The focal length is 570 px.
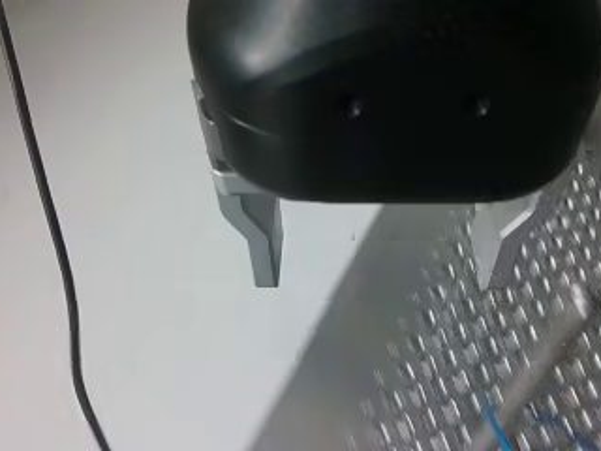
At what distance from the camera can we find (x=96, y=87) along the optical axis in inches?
19.22

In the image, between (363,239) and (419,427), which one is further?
(363,239)

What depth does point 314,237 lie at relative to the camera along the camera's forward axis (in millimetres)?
394

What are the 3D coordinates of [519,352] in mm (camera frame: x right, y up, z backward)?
(134, -78, -340)

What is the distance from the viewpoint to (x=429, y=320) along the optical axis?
0.354m

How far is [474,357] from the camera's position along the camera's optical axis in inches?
13.30

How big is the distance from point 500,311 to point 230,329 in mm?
172

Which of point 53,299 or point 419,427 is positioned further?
point 53,299

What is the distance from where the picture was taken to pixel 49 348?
34.7 cm

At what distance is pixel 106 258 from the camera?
38.3 centimetres

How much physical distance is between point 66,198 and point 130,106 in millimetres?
103

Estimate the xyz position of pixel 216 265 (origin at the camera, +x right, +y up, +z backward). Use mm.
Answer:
(-55, -27, -380)

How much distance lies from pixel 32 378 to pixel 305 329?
158mm

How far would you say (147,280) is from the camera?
372 millimetres

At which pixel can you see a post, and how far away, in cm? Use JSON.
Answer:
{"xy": [536, 367], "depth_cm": 21.7}

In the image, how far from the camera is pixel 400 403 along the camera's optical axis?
0.320m

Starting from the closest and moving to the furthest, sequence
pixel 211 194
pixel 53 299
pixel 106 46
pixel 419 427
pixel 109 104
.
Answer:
pixel 419 427 < pixel 53 299 < pixel 211 194 < pixel 109 104 < pixel 106 46

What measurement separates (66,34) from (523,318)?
1.487ft
